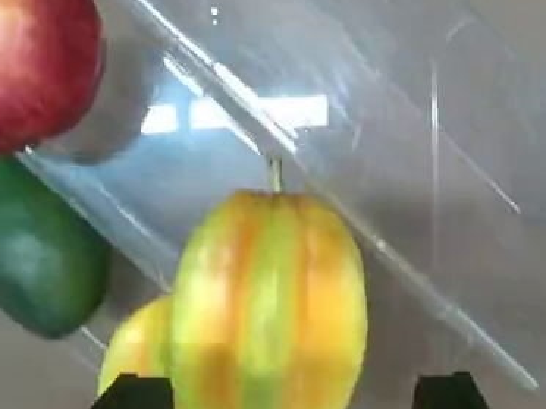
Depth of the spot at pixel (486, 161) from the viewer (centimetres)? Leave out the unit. 32.7
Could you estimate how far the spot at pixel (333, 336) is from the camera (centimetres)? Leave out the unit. 19.7
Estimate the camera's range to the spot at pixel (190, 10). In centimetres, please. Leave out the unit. 33.1
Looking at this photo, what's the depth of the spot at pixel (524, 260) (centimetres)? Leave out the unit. 33.1
